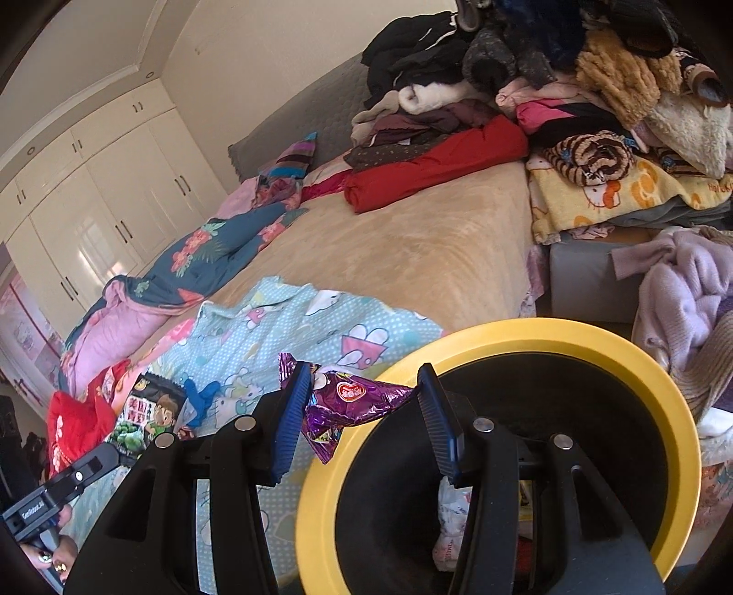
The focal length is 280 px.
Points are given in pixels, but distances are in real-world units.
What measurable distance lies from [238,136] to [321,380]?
263.8 cm

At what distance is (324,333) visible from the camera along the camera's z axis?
343mm

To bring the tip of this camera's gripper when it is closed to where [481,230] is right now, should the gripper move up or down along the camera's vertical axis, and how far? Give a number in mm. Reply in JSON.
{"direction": "up", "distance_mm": 152}

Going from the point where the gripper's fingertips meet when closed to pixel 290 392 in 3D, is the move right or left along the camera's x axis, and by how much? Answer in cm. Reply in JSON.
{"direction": "left", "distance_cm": 2.8}

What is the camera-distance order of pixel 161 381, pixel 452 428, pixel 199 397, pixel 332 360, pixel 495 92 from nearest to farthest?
pixel 452 428 → pixel 161 381 → pixel 332 360 → pixel 199 397 → pixel 495 92

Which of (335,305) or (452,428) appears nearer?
(452,428)

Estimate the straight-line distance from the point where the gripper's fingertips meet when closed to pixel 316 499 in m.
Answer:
0.104

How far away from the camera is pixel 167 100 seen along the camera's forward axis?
1.918 m

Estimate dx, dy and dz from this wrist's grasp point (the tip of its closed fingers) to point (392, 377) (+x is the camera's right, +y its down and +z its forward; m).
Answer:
(0.021, 0.023, 0.081)

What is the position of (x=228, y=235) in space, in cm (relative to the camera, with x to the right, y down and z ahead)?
(-49.0, -23.6, 91.6)

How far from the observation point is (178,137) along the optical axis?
2145mm

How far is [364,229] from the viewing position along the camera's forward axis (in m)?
0.618

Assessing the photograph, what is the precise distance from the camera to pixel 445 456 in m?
0.072

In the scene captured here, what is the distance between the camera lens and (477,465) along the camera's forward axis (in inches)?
2.49

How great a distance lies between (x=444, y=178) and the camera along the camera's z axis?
0.605 m

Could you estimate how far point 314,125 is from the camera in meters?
1.378

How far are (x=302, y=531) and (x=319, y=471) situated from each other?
0.048 metres

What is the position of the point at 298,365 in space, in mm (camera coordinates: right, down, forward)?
(-27, 27, 114)

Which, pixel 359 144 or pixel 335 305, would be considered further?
pixel 359 144

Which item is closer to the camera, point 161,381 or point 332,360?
point 161,381

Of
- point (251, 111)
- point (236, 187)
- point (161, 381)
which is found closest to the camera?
point (161, 381)

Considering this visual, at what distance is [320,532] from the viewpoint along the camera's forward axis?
0.435 feet

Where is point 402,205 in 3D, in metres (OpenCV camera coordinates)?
(0.088, -0.222, 0.627)

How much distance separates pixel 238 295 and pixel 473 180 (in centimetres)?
65.3

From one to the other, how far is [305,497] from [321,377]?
103 mm

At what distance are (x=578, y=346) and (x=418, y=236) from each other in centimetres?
33.5

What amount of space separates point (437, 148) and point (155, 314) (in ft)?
3.836
